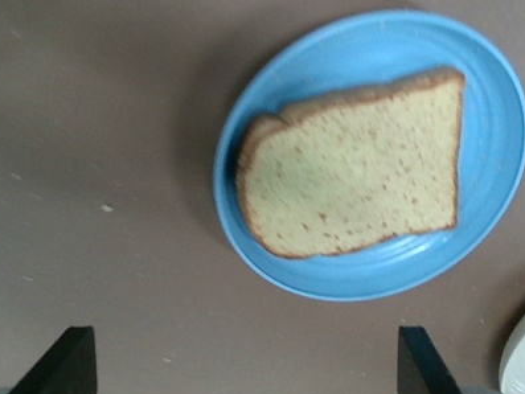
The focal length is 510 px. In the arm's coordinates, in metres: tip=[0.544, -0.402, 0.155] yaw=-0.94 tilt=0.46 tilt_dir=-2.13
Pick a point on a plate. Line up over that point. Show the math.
Plate: pixel (500, 113)
Spot straight below the gripper: (212, 118)
Offset right in the picture ≈ 0.177 m
Offset up in the picture ≈ -0.008 m
Picture right, in the arm's axes = (cos(yaw), sin(yaw)) = (cos(-0.94), sin(-0.94)) = (0.590, -0.808)
Picture up, in the arm's axes = (-sin(yaw), cos(yaw)) = (0.808, 0.590)
Move = offset right × picture right + offset up × picture up = 0.177 × (0.590, -0.808) + (-0.008) × (0.808, 0.590) = (0.098, -0.148) m
New position = tip + move = (0.544, -0.402) + (0.098, -0.148) = (0.642, -0.550) m
Length of the move = √(0.098² + (-0.148)²) = 0.178 m
Lined up already (within 0.02 m)? 0.178 ≥ 0.02, so no
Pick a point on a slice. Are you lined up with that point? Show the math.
Slice: pixel (357, 167)
Spot straight below the gripper: (212, 118)
Offset right in the picture ≈ 0.083 m
Offset up in the picture ≈ -0.031 m
Picture right, in the arm's axes = (cos(yaw), sin(yaw)) = (cos(-0.94), sin(-0.94)) = (0.590, -0.808)
Picture up, in the arm's axes = (-sin(yaw), cos(yaw)) = (0.808, 0.590)
Move = offset right × picture right + offset up × picture up = 0.083 × (0.590, -0.808) + (-0.031) × (0.808, 0.590) = (0.024, -0.085) m
New position = tip + move = (0.544, -0.402) + (0.024, -0.085) = (0.568, -0.487) m
Length of the move = √(0.024² + (-0.085)²) = 0.088 m
Lined up (within 0.02 m)? 0.088 ≥ 0.02, so no
